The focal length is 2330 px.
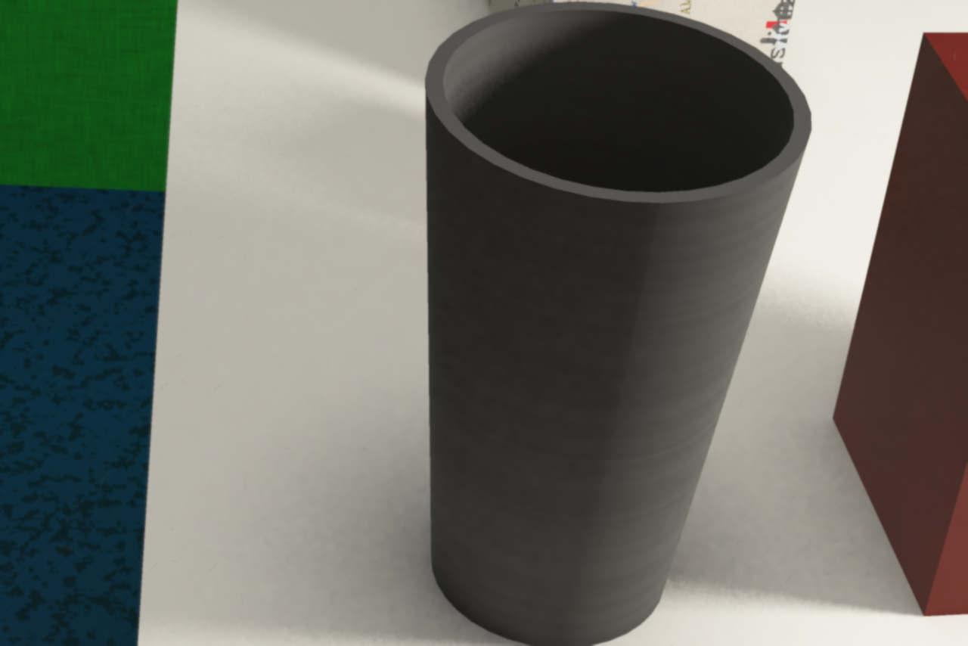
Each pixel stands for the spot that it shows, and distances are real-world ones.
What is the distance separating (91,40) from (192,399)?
0.772 metres

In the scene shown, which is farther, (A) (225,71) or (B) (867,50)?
(B) (867,50)

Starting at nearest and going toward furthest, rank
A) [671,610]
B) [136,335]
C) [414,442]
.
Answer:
[671,610]
[414,442]
[136,335]

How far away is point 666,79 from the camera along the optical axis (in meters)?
0.419

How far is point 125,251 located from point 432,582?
81.2cm

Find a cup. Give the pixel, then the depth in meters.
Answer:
(588, 297), 0.378 meters

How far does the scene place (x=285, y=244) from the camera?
1.749 ft

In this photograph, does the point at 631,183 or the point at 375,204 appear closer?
the point at 631,183

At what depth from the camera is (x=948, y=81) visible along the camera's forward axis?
1.421 feet

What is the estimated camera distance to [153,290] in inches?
47.51

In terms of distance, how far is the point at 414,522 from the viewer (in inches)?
18.09

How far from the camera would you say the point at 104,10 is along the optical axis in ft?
3.984

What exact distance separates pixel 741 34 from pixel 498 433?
0.210 meters

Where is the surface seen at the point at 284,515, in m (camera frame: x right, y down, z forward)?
(-0.039, 0.038, 0.457)

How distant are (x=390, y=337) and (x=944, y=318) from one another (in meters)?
0.128

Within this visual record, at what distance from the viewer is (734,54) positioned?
0.409 metres

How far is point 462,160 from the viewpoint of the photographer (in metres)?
0.376

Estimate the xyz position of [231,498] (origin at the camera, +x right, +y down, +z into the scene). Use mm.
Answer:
(-50, 35, 460)
